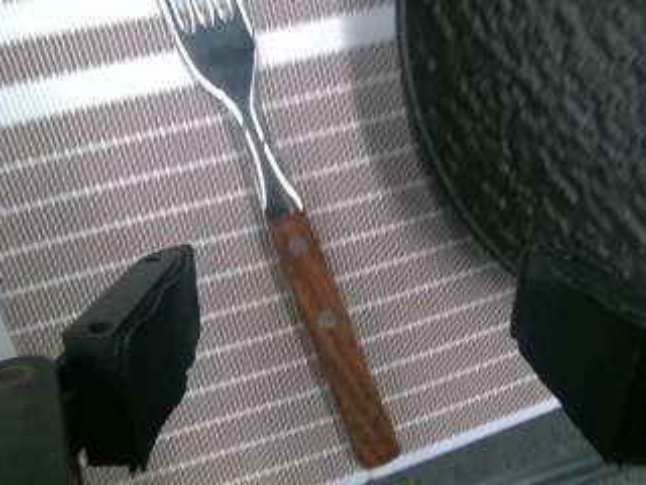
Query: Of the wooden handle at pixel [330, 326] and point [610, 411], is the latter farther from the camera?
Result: no
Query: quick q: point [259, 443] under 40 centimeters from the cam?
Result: yes
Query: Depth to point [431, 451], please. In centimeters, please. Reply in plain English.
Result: Point [431, 451] sits 18.1 centimeters from the camera.
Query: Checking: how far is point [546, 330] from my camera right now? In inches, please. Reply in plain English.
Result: In this image, the depth of point [546, 330] is roughly 3.4 inches.
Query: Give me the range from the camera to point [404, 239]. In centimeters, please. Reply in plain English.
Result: The camera sees point [404, 239] at a depth of 16.4 centimeters.
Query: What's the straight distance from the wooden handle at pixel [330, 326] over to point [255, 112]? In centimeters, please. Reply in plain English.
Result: As the crow flies, the wooden handle at pixel [330, 326] to point [255, 112] is 7.8 centimeters.
